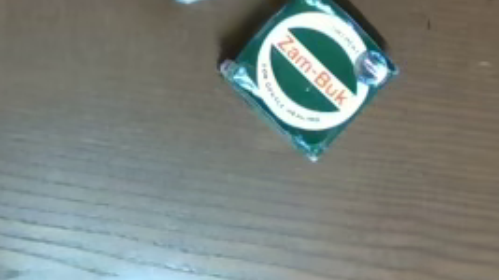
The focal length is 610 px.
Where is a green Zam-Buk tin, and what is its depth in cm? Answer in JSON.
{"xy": [309, 73], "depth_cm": 29.0}
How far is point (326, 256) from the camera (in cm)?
31.6
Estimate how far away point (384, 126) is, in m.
0.320
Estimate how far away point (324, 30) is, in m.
0.291
